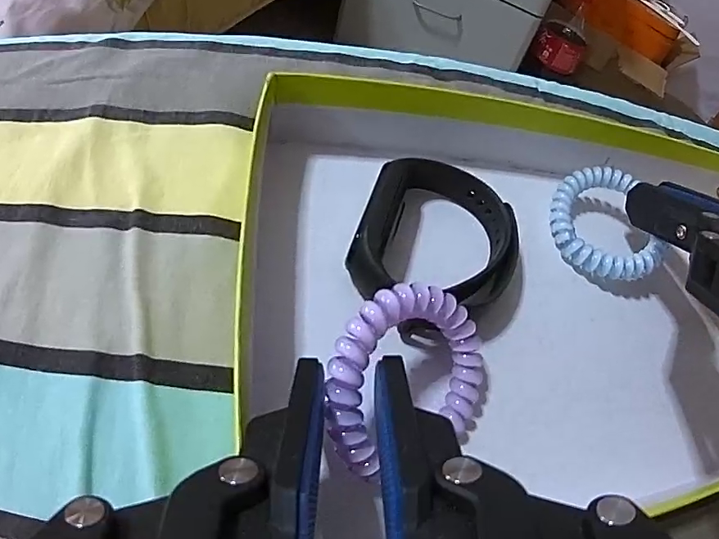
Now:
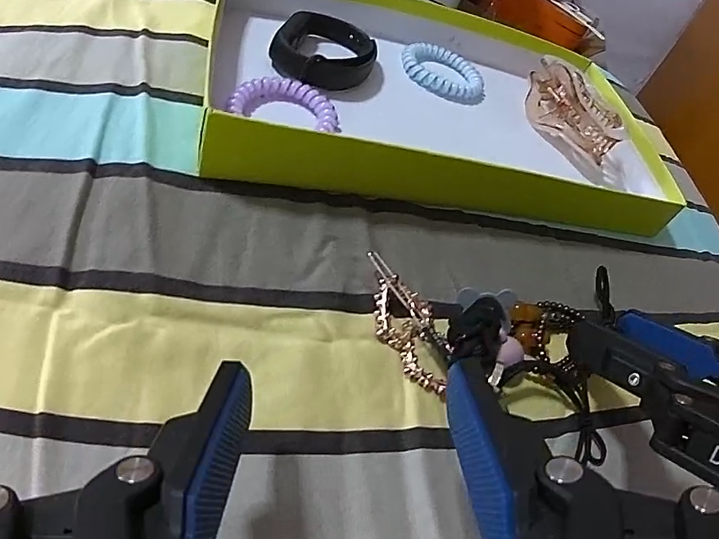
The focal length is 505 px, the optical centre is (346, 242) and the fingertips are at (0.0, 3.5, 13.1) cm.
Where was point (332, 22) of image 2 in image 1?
[445, 172]
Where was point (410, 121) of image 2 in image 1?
[568, 363]
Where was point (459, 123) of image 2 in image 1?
[626, 331]
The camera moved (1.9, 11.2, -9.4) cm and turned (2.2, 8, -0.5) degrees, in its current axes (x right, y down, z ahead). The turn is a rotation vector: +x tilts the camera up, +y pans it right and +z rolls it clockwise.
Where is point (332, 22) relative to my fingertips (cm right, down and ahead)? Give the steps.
Same point in image 1: (445, 172)
Lens distortion: too large to triangulate
Depth ~ 28.0 cm
Right of the camera ~ -0.8 cm
Down from the camera ~ -13.1 cm
Offset = (right, down, depth) - fingertips = (-0.8, -13.1, 28.0) - (0.0, 3.5, 13.1) = (-0.8, -16.6, 14.9) cm
Would the fingertips close on that exact spot? no
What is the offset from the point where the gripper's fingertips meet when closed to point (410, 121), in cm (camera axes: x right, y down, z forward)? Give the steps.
Same point in image 1: (568, 363)
Lens distortion: large, but it has little effect on this depth
Corrected for the turn = (568, 363) rotated by (-2.2, -8, 0.5) degrees = (489, 379)
Parallax in y = 379 - 121 = 258 px
Pixels from centre = 379 - 242 = 137 px
Depth = (focal length * move down - pixels from centre * move ahead) / parallax = (505 * 11.2 - 137 * (-9.4)) / 258 = (5656 - (-1287.8)) / 258 = 6943.8 / 258 = 26.9 cm
Right of the camera ~ 3.5 cm
Down from the camera ~ -6.7 cm
Offset = (right, down, depth) - fingertips = (3.5, -6.7, 26.9) - (0.0, 3.5, 13.1) = (3.5, -10.2, 13.8) cm
Would the fingertips close on that exact spot? no
